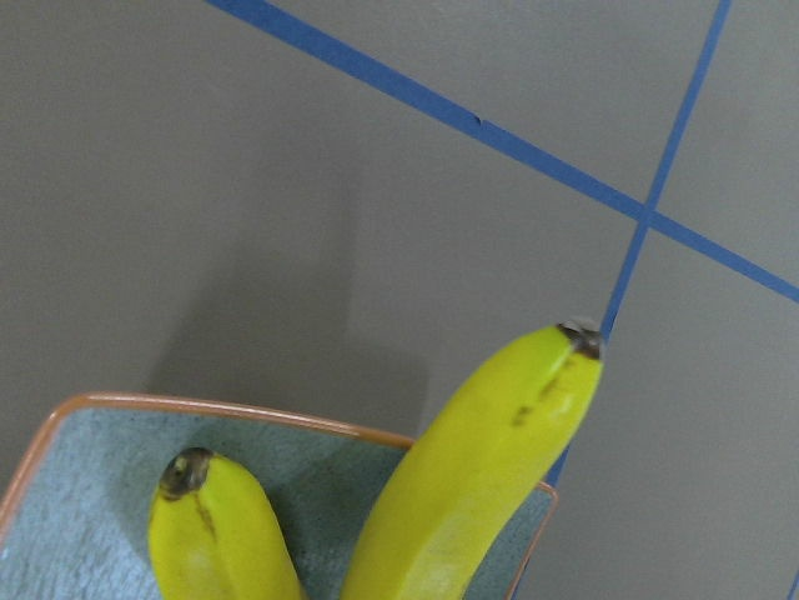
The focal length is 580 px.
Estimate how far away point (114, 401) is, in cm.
16.1
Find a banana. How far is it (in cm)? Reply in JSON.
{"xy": [506, 425], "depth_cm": 16.9}
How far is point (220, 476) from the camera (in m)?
0.18
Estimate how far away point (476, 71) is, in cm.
26.5
